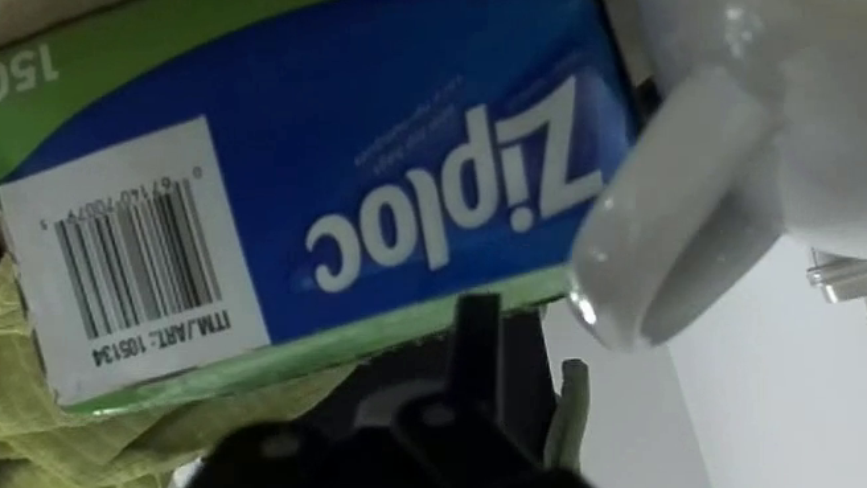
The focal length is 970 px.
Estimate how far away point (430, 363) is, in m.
0.556
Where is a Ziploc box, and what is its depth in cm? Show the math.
Position in the image: (305, 144)
Edge pixels: (16, 262), (615, 47)
Size in pixels = √((615 − 16)² + (262 − 47)²) = 636 px
True size ≈ 12.3 cm
Distance = focal length × true size / size in pixels = 970 × 12.3 / 636 = 18.8 cm
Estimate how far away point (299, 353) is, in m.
0.182
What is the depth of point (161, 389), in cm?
18.7
